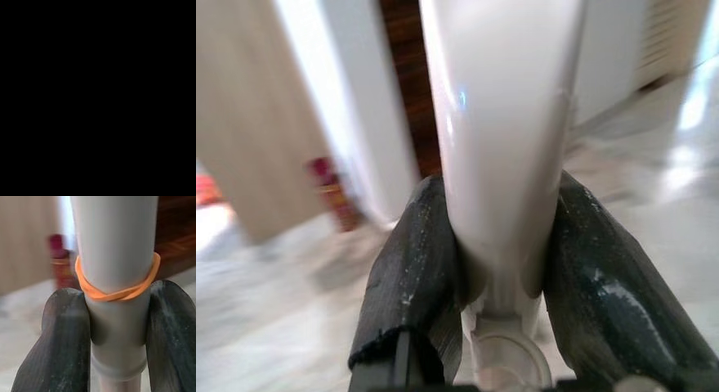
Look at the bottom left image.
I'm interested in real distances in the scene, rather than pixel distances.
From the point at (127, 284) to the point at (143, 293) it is 0.6 centimeters.
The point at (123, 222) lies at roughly 6.4 centimeters from the camera.
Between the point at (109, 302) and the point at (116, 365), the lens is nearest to the point at (109, 302).
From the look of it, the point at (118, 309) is 7.9 centimeters from the camera.
